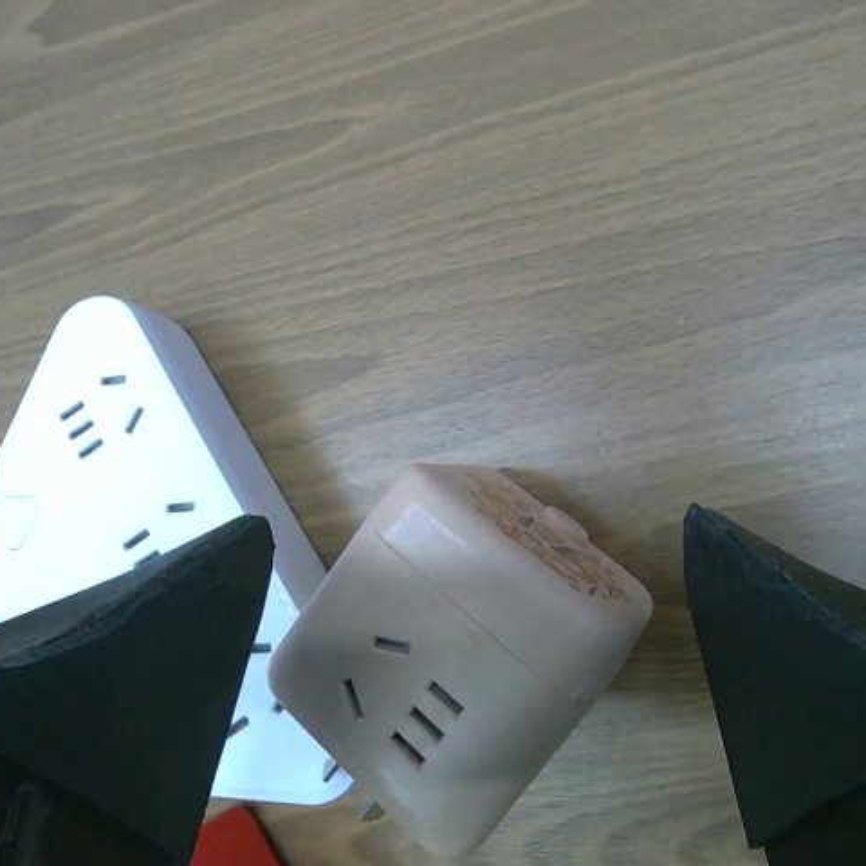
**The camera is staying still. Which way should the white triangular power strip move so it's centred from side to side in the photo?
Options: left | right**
right

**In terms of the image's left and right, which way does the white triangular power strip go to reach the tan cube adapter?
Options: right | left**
right

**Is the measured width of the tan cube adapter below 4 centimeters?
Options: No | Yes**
No

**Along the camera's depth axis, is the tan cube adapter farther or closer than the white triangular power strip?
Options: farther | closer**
closer

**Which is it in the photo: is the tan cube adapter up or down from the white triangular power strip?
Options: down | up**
down

